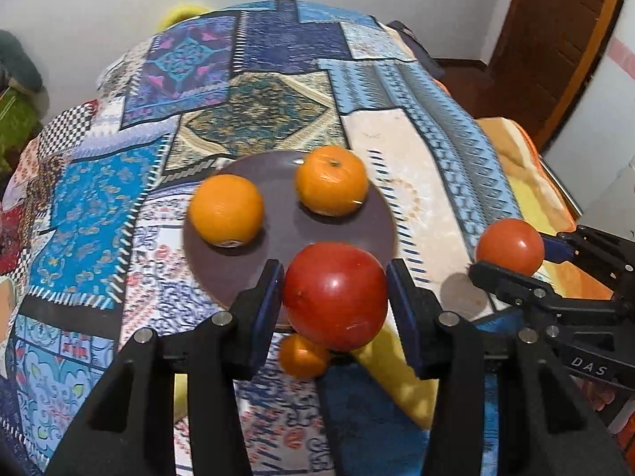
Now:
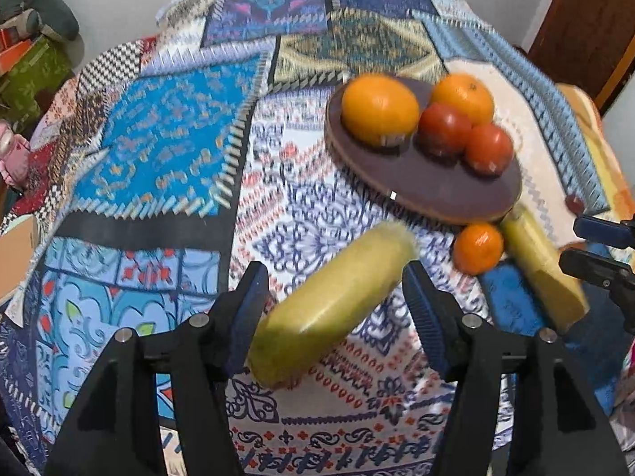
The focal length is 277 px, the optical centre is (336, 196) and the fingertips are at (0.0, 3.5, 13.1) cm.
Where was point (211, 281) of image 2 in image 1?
[109, 360]
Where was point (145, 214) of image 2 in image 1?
[72, 302]
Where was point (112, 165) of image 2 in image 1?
[50, 257]
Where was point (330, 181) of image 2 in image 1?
[189, 282]
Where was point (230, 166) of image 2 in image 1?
[121, 267]
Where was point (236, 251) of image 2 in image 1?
[123, 339]
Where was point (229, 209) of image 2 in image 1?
[120, 305]
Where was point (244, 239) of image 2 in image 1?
[128, 330]
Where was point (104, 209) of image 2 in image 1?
[47, 295]
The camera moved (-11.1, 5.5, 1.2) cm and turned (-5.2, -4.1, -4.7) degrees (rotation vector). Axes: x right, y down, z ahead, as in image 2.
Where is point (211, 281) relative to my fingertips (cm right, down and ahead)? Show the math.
Match in image 1: (109, 360)
Lens distortion: too large to triangulate
Estimated depth: about 15.0 cm
Right of the camera: about -7.6 cm
Down from the camera: about 5.2 cm
From the fingertips = (right, down, depth) - fingertips = (-7.6, 5.2, 15.0) - (0.0, 3.5, 13.1) = (-7.6, 1.7, 1.9) cm
Between the fingers? no
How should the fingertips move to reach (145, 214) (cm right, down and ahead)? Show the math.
Match in image 1: (72, 302)
Lens distortion: too large to triangulate
Estimated depth: about 17.4 cm
Right of the camera: about -14.6 cm
Down from the camera: about 1.4 cm
From the fingertips = (right, down, depth) - fingertips = (-14.6, 1.4, 17.4) - (0.0, 3.5, 13.1) = (-14.6, -2.1, 4.3) cm
Between the fingers? no
